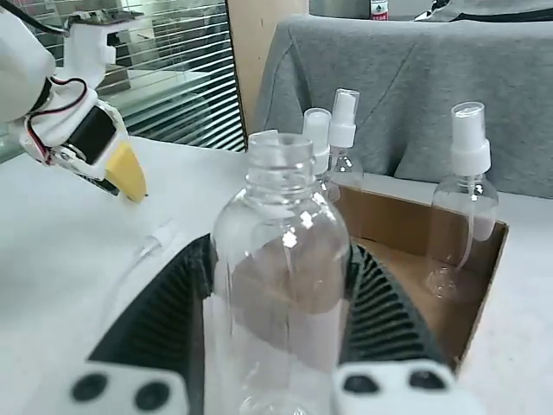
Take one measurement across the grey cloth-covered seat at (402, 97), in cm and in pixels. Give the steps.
Real span ≈ 17.0 cm
Opposite edges: (401, 178), (404, 21)
Span in pixels = √((404 − 401)² + (178 − 21)²) = 157 px
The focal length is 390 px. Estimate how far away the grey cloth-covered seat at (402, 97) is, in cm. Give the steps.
Depth = focal length × real span / span in pixels = 390 × 17.0 / 157 = 42.2 cm
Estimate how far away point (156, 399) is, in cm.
7.0
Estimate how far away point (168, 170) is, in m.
0.632
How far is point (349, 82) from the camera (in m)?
0.433
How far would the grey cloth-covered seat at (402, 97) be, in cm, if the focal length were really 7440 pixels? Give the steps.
Depth = focal length × real span / span in pixels = 7440 × 17.0 / 157 = 805.6 cm
